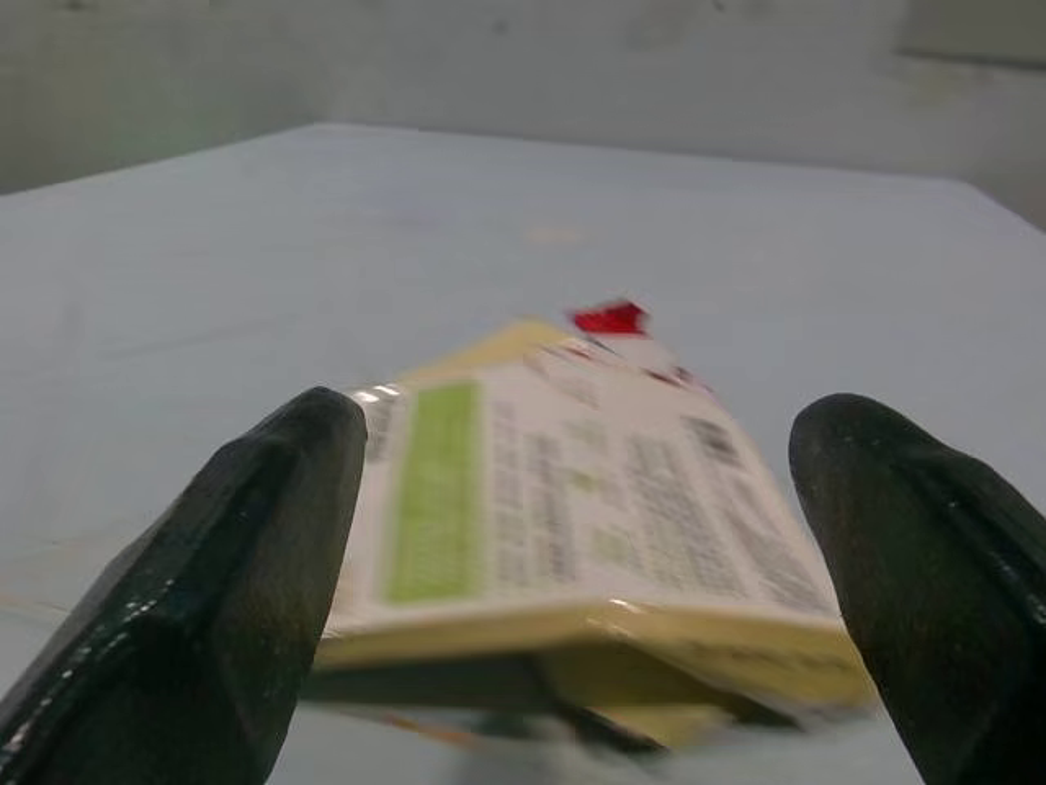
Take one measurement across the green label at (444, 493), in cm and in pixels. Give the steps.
Real size: about 2.2 cm
Endpoints: (397, 491), (477, 495)
Apparent size = sqrt((477 - 397)^2 + (495 - 491)^2) = 80 px
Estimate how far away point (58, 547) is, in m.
0.180
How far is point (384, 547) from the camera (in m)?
0.160
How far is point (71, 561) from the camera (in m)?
0.176
